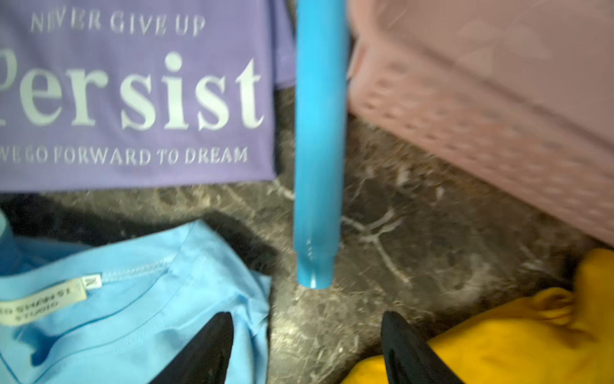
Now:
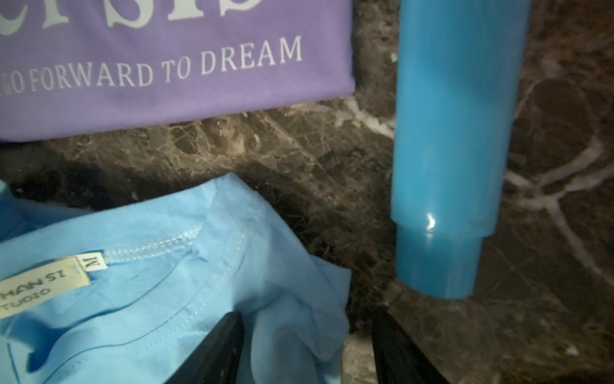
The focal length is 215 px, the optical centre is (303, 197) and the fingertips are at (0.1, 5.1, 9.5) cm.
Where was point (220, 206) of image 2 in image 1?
[191, 240]
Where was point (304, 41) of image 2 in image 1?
[248, 150]
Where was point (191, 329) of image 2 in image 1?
[165, 326]
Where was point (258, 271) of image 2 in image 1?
[214, 282]
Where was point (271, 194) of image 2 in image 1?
[226, 232]
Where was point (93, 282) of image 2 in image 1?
[88, 297]
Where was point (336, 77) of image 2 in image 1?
[265, 171]
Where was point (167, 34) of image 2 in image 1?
[162, 136]
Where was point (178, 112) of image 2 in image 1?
[166, 182]
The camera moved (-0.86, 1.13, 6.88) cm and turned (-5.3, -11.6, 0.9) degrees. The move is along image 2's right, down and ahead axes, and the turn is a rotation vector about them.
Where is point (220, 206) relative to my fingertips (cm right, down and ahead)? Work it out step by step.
In image 1: (191, 240)
Lens distortion: small
Corrected for the turn = (191, 240) rotated by (5.3, 11.6, -0.9) degrees = (243, 218)
Disparity in x = 243 - 220 = 23 px
Pixels from centre = 243 - 303 = -60 px
Depth = (focal length * move right - pixels from centre * move ahead) / disparity = (215 * (-0.86) - (-60) * 6.88) / 23 = (-184.9 - (-412.8)) / 23 = 227.9 / 23 = 9.9 cm
Right of the camera = (x - centre x) * depth / focal length = (220 - 303) * 9.9 / 215 = -3.8 cm
Down from the camera = (y - centre y) * depth / focal length = (206 - 197) * 9.9 / 215 = 0.4 cm
From the fingertips = (right, down, depth) - fingertips = (-3.8, 0.4, 9.9) - (0.1, 5.1, 9.5) = (-3.9, -4.7, 0.4) cm
If I closed now, would that point be between the fingertips? no
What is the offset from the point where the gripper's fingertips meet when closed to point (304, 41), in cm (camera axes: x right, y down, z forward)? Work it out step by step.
In image 1: (248, 150)
Lens distortion: small
Corrected for the turn = (248, 150) rotated by (5.3, 11.6, -0.9) degrees = (291, 131)
Disparity in y = 131 - 41 = 90 px
Pixels from centre = 131 - 197 = -66 px
Depth = (focal length * move down - pixels from centre * move ahead) / disparity = (215 * 1.13 - (-66) * 6.88) / 90 = (242.95 - (-454.08)) / 90 = 697.03 / 90 = 7.7 cm
Right of the camera ~ 0.0 cm
Down from the camera ~ -5.2 cm
From the fingertips = (right, down, depth) - fingertips = (0.0, -5.2, 7.7) - (0.1, 5.1, 9.5) = (-0.1, -10.3, -1.8) cm
If I closed now, would that point be between the fingertips? no
